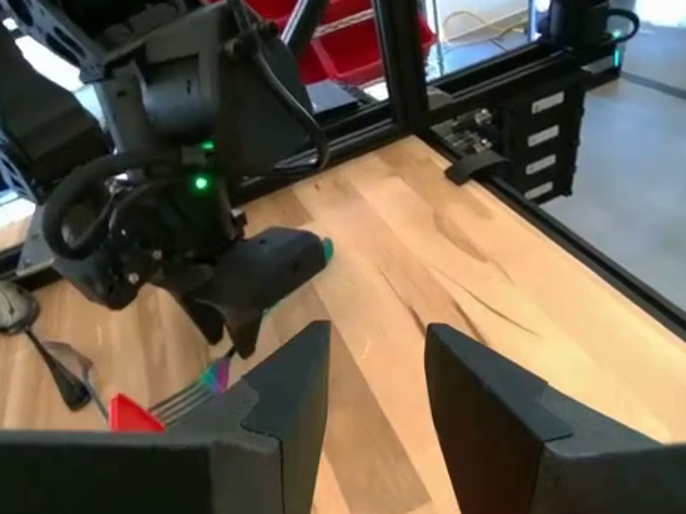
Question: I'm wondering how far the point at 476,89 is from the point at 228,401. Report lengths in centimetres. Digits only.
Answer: 55.2

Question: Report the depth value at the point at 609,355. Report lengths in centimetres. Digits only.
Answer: 30.0

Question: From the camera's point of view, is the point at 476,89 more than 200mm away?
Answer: Yes.

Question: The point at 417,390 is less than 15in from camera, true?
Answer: Yes.

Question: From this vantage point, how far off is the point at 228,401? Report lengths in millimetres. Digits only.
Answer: 66

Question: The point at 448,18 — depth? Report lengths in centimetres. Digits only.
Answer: 267.9

